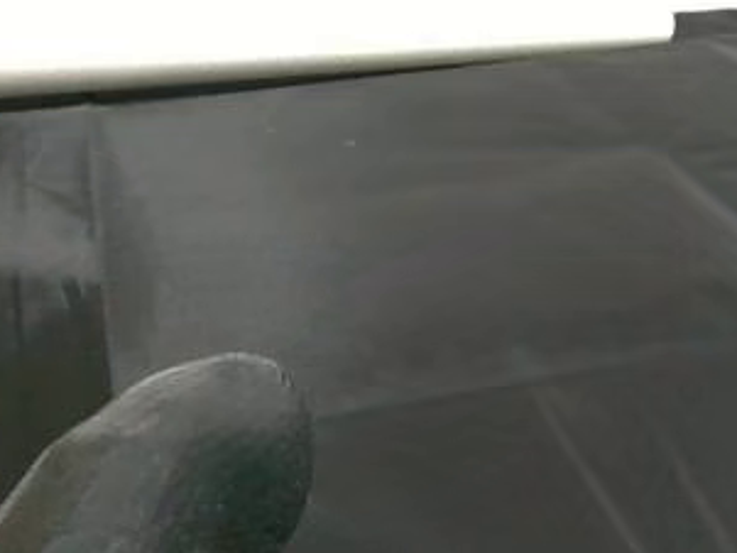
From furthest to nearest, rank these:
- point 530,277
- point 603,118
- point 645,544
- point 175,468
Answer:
point 603,118, point 530,277, point 645,544, point 175,468

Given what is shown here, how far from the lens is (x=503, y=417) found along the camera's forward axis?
0.812 feet

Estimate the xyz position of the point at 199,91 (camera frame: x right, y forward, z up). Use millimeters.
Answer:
(-73, 465, 81)

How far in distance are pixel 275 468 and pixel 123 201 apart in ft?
0.952

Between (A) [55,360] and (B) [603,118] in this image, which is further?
(B) [603,118]

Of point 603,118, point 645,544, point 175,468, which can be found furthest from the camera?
point 603,118

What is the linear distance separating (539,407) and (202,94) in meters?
0.266

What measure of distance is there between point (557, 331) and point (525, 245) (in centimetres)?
5.4

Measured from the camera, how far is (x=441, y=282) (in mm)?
309

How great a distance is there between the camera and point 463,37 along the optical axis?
501 millimetres

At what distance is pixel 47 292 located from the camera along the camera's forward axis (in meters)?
0.317

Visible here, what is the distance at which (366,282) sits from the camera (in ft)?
1.020

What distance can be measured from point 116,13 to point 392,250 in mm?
215

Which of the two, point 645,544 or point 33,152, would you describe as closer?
point 645,544

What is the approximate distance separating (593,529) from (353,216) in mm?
167

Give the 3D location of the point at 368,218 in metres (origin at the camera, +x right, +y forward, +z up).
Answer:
(0.001, 0.349, 0.020)

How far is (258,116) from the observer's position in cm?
43.5

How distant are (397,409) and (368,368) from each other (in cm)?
2.1

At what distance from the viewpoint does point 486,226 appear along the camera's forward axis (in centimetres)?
34.2

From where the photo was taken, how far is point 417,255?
0.324m

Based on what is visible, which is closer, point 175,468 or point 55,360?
point 175,468

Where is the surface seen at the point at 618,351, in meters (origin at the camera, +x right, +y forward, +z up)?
(0.069, 0.271, -0.021)

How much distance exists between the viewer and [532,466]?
231mm
